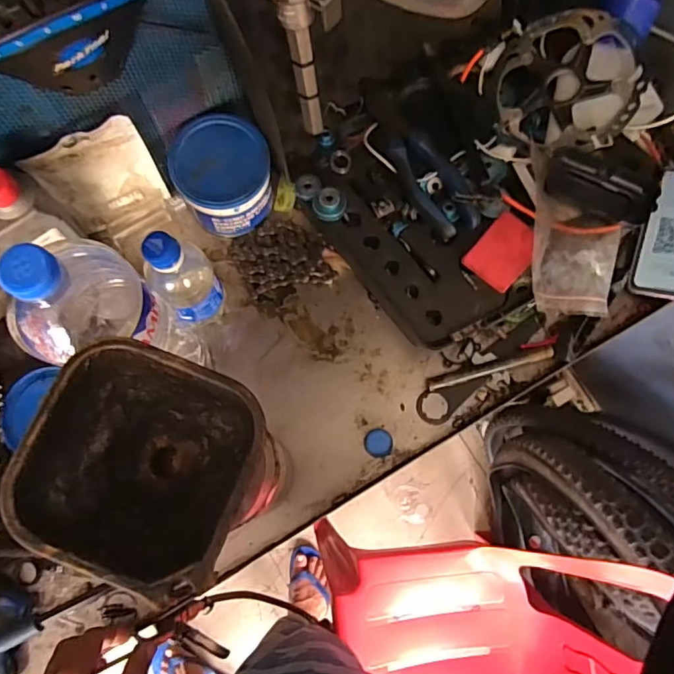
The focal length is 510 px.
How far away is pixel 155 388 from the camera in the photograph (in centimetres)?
24.3

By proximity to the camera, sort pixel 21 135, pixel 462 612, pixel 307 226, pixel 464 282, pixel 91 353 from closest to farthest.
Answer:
pixel 91 353, pixel 21 135, pixel 464 282, pixel 307 226, pixel 462 612

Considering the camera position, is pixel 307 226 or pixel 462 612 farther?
pixel 462 612

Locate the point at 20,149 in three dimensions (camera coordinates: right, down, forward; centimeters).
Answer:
(-29.0, -17.1, 46.8)

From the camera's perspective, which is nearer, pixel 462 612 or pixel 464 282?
pixel 464 282

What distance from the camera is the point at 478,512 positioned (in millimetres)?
1339

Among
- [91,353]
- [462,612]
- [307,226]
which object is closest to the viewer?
[91,353]

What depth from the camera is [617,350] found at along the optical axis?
3.020ft

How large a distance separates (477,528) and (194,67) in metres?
1.237

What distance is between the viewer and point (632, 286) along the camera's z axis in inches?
23.68

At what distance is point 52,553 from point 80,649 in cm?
31.1

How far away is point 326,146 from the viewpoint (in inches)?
23.39

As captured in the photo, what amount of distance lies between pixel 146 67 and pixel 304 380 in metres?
0.342

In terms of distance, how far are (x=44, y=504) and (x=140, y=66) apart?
1.328ft

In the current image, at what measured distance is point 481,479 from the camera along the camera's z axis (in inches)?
53.39

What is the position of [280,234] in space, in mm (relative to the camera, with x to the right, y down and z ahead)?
(-67, -119, 603)

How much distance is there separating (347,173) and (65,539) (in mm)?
494

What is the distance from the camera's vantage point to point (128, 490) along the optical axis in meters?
0.244

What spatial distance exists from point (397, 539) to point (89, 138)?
1.165 metres

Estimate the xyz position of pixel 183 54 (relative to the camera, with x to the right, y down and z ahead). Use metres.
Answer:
(-0.143, -0.261, 0.483)

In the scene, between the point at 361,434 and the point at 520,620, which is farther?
the point at 520,620

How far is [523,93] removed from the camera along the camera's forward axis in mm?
607

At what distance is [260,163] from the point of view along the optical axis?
0.547m
